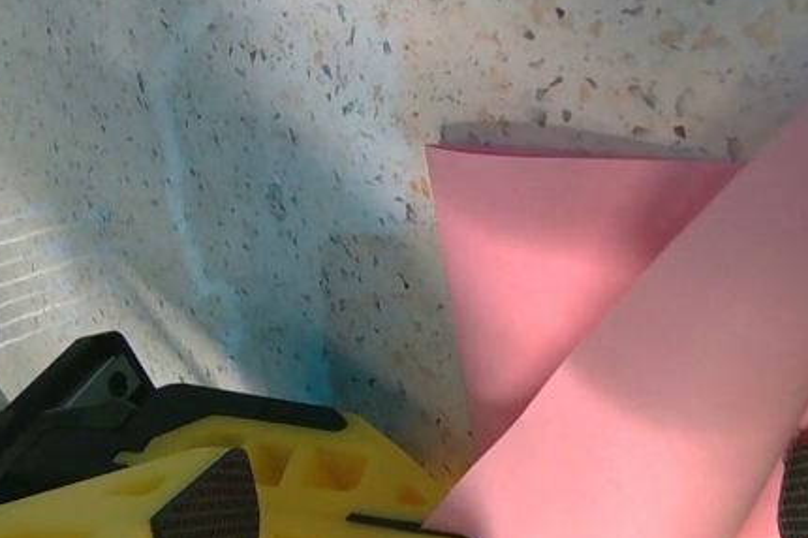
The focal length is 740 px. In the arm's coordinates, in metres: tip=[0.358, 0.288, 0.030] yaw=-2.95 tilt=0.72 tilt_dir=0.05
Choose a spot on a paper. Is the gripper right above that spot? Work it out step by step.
Paper: pixel (634, 296)
Going straight down, the gripper lands at: (568, 448)
Error right in the image ≈ 0.007 m
Error up in the image ≈ 0.024 m
Image right, in the arm's axes = (cos(yaw), sin(yaw)) = (cos(-2.95), sin(-2.95)) = (-0.982, -0.190)
Image up, in the arm's axes = (-sin(yaw), cos(yaw)) = (0.190, -0.982)
Move = error right · image right + error up · image up = 0.007 · (-0.982, -0.190) + 0.024 · (0.190, -0.982) = (-0.002, -0.025) m
New position = tip + move = (0.358, 0.288) + (-0.002, -0.025) = (0.356, 0.263) m
Length of the move = √((-0.002)² + (-0.025)²) = 0.025 m
Lined up (within 0.02 m)? 0.025 ≥ 0.02, so no
